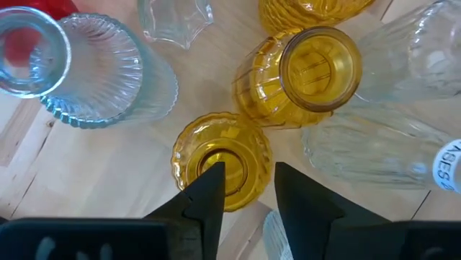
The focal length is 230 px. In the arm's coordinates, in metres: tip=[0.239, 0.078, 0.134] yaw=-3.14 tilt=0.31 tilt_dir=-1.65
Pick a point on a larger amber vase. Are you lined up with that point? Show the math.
Larger amber vase: at (285, 14)
Going straight down, the gripper lands at: (251, 168)
Gap right in the picture ≈ 0.026 m
Gap up in the picture ≈ 0.092 m
Picture right, in the arm's axes = (cos(yaw), sin(yaw)) = (cos(-3.14), sin(-3.14)) = (-1.000, -0.002)
Picture up, in the arm's axes = (-sin(yaw), cos(yaw)) = (0.002, -1.000)
Move = gap right × picture right + gap up × picture up = 0.026 × (-1.000, -0.002) + 0.092 × (0.002, -1.000) = (-0.026, -0.092) m
Target = tip + move = (0.239, 0.078) + (-0.026, -0.092) = (0.213, -0.014) m
Length of the move = √((-0.026)² + (-0.092)²) = 0.096 m
Lined up (within 0.02 m)? 0.096 ≥ 0.02, so no
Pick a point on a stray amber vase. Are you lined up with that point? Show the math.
Stray amber vase: at (220, 138)
Going straight down, the gripper lands at: (251, 168)
Gap right in the picture ≈ -0.016 m
Gap up in the picture ≈ 0.015 m
Picture right, in the arm's axes = (cos(yaw), sin(yaw)) = (cos(-3.14), sin(-3.14)) = (-1.000, -0.002)
Picture up, in the arm's axes = (-sin(yaw), cos(yaw)) = (0.002, -1.000)
Move = gap right × picture right + gap up × picture up = -0.016 × (-1.000, -0.002) + 0.015 × (0.002, -1.000) = (0.016, -0.015) m
Target = tip + move = (0.239, 0.078) + (0.016, -0.015) = (0.255, 0.063) m
Length of the move = √(0.016² + (-0.015)²) = 0.022 m
Lined up (within 0.02 m)? 0.022 ≥ 0.02, so no
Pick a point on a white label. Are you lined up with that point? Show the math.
White label: at (444, 165)
Going straight down, the gripper lands at: (251, 168)
Gap right in the picture ≈ 0.080 m
Gap up in the picture ≈ 0.005 m
Picture right, in the arm's axes = (cos(yaw), sin(yaw)) = (cos(-3.14), sin(-3.14)) = (-1.000, -0.002)
Picture up, in the arm's axes = (-sin(yaw), cos(yaw)) = (0.002, -1.000)
Move = gap right × picture right + gap up × picture up = 0.080 × (-1.000, -0.002) + 0.005 × (0.002, -1.000) = (-0.080, -0.005) m
Target = tip + move = (0.239, 0.078) + (-0.080, -0.005) = (0.159, 0.073) m
Length of the move = √((-0.080)² + (-0.005)²) = 0.080 m
Lined up (within 0.02 m)? 0.080 ≥ 0.02, so no
